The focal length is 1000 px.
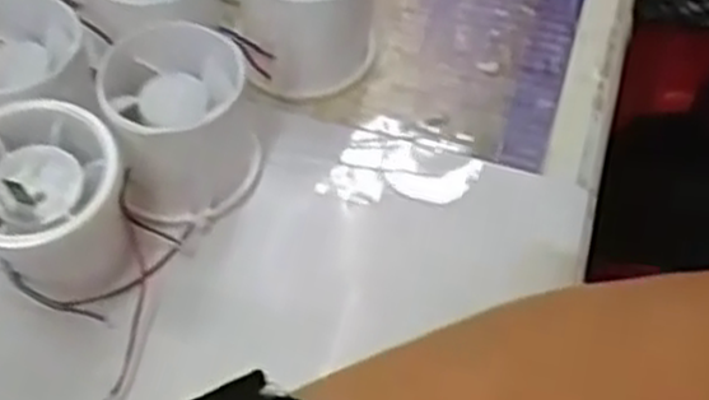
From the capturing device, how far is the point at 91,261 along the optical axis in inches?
13.17

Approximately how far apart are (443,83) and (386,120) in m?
0.034

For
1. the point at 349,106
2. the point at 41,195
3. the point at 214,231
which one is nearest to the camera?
the point at 41,195

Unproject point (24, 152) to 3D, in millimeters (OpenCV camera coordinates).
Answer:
(-110, -16, 327)

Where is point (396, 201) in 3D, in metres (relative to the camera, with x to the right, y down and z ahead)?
(0.015, 0.001, 0.373)

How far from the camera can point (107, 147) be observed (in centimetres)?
31.9

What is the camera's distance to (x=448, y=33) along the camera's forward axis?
0.430 meters

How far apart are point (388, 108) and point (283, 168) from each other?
0.176 ft

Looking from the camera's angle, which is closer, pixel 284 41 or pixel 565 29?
pixel 284 41

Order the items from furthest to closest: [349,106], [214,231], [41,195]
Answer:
[349,106], [214,231], [41,195]

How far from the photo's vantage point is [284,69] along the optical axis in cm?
38.6

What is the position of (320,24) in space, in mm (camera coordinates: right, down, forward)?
(-13, -66, 375)

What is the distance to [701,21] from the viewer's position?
2.601 ft

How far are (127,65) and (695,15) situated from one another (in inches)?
22.04

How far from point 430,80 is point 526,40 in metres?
0.046

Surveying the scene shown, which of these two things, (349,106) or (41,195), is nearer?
(41,195)

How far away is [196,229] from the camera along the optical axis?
359 millimetres

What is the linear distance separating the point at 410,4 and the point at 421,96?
0.050m

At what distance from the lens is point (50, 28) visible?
36.6 cm

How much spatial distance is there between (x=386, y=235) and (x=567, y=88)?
3.98 inches

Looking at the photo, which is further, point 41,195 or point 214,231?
point 214,231

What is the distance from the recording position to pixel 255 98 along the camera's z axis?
0.403m

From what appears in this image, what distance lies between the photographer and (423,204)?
1.226 ft
